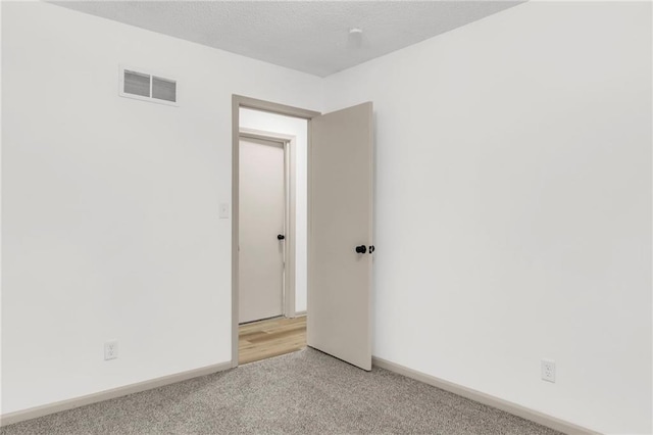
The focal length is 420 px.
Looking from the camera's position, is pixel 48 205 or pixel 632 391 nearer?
pixel 632 391

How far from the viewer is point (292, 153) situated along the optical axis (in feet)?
15.3

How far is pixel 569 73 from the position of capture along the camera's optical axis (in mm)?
2215

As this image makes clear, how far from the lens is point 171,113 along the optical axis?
2.89m

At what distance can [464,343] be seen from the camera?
106 inches

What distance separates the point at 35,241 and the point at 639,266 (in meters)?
3.15

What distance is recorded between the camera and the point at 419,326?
9.71 feet

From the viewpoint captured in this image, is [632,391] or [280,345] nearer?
[632,391]

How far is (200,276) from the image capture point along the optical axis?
9.91 ft

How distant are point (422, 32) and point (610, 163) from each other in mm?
1411

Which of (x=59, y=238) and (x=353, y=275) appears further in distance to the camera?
(x=353, y=275)

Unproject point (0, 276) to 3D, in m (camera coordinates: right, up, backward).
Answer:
(-1.77, -0.32, -2.29)

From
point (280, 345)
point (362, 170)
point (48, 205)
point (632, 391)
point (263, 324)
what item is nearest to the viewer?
point (632, 391)

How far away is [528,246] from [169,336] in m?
2.36

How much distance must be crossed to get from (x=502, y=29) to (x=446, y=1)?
1.30 ft

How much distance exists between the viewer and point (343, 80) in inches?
140

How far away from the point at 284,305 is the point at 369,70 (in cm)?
270

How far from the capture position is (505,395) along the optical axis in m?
2.48

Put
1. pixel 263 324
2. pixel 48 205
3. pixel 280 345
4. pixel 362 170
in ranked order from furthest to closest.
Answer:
pixel 263 324
pixel 280 345
pixel 362 170
pixel 48 205

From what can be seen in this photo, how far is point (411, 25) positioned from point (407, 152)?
0.83 meters

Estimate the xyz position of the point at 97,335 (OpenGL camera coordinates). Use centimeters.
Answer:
(-140, -72, -259)

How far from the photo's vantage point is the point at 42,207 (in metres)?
2.41

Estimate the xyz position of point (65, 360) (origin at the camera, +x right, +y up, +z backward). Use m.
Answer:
(-1.53, -0.84, -2.48)
